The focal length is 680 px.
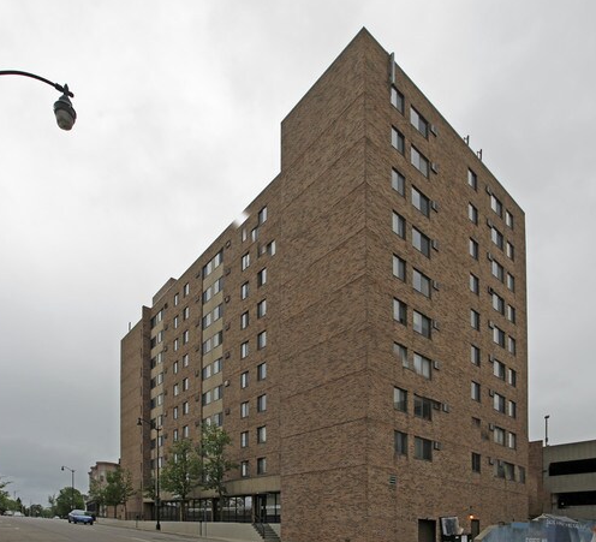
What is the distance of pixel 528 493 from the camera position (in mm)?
54959

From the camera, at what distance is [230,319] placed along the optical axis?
58.6 meters

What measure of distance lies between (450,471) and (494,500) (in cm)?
879

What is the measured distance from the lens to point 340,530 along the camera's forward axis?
33918 mm

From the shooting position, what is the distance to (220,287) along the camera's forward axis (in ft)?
205

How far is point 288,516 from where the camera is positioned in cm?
3916

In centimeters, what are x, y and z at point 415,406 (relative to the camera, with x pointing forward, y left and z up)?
(3798, -663, -768)

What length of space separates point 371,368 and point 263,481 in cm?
1731

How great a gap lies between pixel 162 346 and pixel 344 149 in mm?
48110

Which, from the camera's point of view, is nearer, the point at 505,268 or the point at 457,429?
the point at 457,429

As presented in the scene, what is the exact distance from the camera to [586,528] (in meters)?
35.0

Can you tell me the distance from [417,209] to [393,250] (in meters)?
4.68

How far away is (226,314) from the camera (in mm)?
59531

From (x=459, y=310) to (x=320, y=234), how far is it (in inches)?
483

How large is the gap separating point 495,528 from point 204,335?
137 feet

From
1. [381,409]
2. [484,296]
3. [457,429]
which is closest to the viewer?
[381,409]

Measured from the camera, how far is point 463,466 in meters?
42.7

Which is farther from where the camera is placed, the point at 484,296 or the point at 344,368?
the point at 484,296

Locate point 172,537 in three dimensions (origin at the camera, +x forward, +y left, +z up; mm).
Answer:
(37997, 7052, -15000)

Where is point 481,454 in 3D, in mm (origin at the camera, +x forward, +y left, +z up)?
(46136, -12635, -12671)

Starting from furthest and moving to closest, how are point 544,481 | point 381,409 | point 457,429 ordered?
point 544,481, point 457,429, point 381,409

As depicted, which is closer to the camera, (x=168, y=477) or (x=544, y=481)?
(x=168, y=477)

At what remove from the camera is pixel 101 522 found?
247 feet
